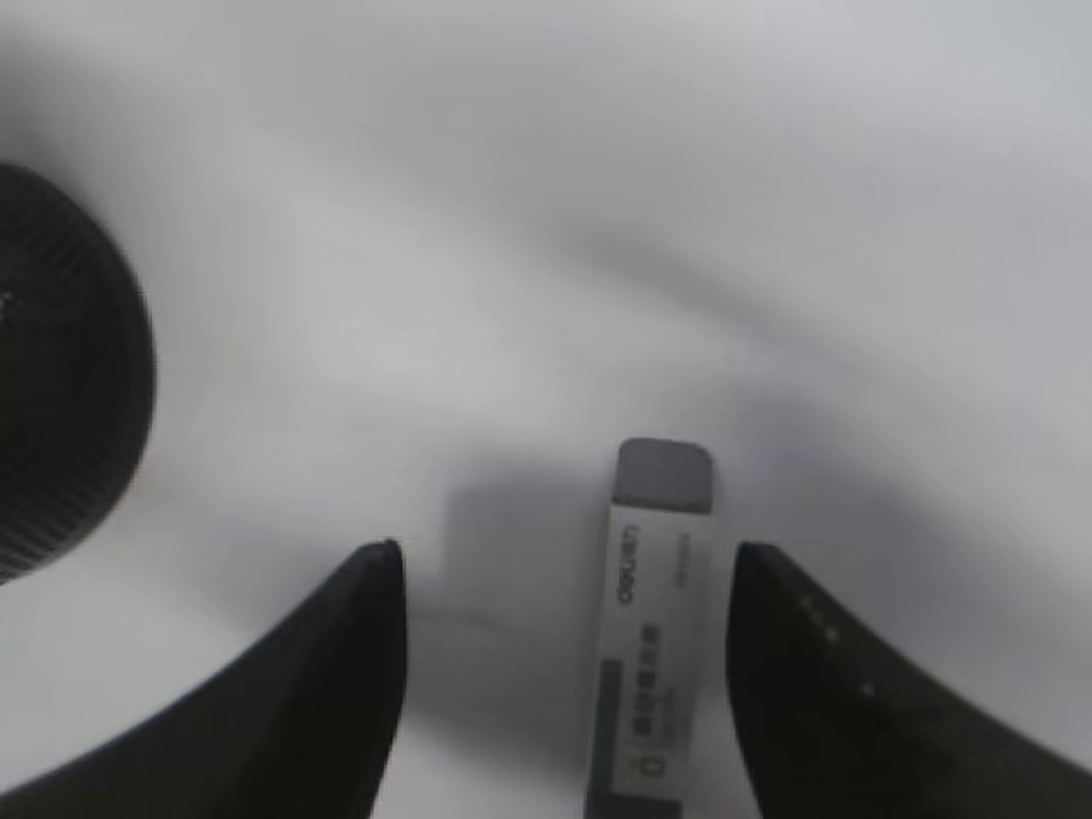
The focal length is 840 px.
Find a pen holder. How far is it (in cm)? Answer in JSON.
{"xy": [58, 367], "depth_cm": 12.4}
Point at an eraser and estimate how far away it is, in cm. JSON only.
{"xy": [657, 632], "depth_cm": 13.0}
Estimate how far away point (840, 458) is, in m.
0.137
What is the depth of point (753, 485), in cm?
13.8
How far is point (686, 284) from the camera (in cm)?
13.8
